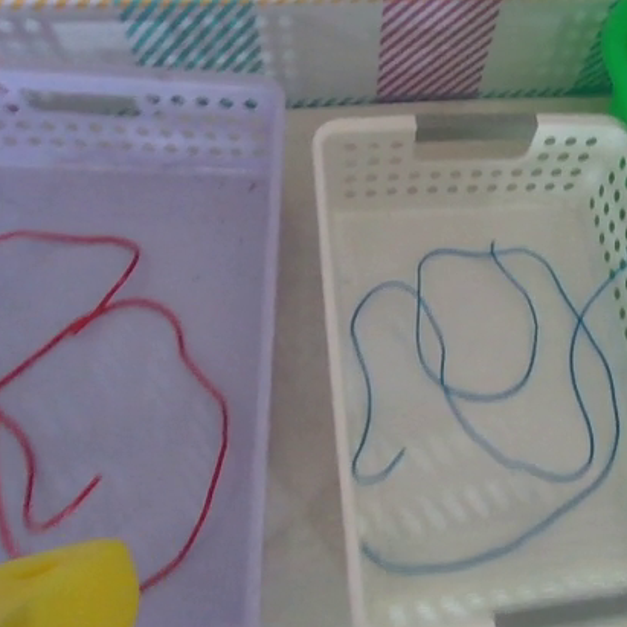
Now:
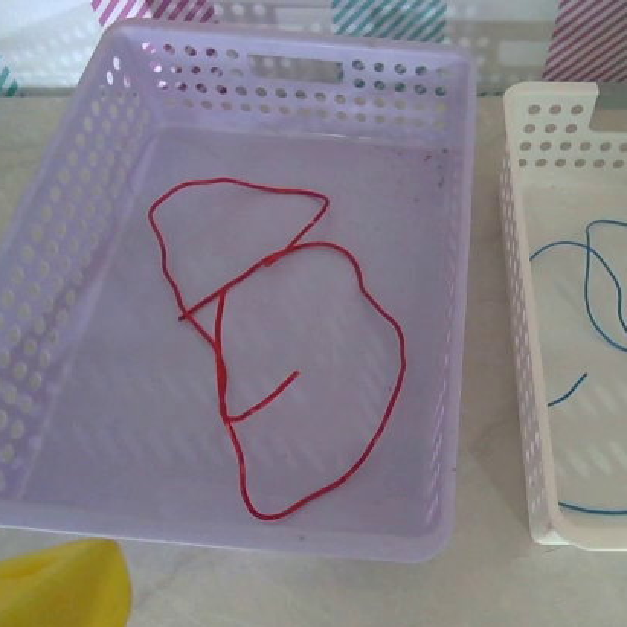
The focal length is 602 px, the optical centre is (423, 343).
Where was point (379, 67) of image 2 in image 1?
[178, 100]
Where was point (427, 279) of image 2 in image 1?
[254, 334]
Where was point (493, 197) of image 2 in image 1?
hidden
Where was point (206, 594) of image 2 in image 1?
out of view
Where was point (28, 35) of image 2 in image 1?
out of view
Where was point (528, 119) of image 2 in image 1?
[346, 156]
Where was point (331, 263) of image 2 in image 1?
[148, 323]
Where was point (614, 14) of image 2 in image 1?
[442, 19]
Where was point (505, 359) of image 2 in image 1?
hidden
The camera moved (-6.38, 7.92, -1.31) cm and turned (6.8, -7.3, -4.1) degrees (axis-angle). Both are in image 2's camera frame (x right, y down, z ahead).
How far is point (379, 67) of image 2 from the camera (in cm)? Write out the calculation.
Same point in image 1: (178, 100)
Lens distortion: small
Without the rotation = (178, 100) rotated by (-6.8, 7.3, 4.1) degrees = (285, 175)
Shift in y = 175 − 67 = 108 px
Pixels from centre = 175 − 343 = -168 px
Depth = (focal length × move down − pixels from centre × move ahead) ÷ shift = (602 × 7.92 − (-168) × (-1.31)) ÷ 108 = (4767.84 − 220.08) ÷ 108 = 4547.76 ÷ 108 = 42.1 cm
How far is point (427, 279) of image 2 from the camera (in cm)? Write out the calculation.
Same point in image 1: (254, 334)
Lens distortion: small
Without the rotation = (254, 334) rotated by (-6.8, 7.3, 4.1) degrees = (332, 396)
Shift in y = 396 − 279 = 117 px
Pixels from centre = 396 − 343 = 53 px
Depth = (focal length × move down − pixels from centre × move ahead) ÷ shift = (602 × 7.92 − 53 × (-1.31)) ÷ 117 = (4767.84 − (-69.43)) ÷ 117 = 4837.27 ÷ 117 = 41.3 cm
